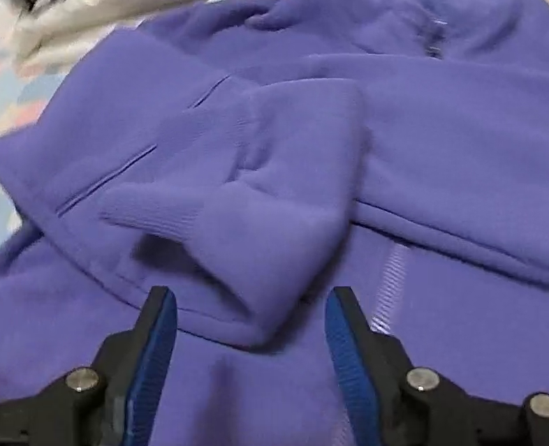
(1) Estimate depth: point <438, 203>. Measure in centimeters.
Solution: Approximately 20 centimeters.
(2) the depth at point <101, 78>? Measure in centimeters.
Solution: Approximately 26 centimeters.
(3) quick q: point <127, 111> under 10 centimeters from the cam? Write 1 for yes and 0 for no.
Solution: 0
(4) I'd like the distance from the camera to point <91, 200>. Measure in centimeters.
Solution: Approximately 22 centimeters.
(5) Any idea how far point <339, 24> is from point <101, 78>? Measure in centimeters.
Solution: Approximately 19 centimeters.
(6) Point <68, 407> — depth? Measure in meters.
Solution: Approximately 0.07 meters.
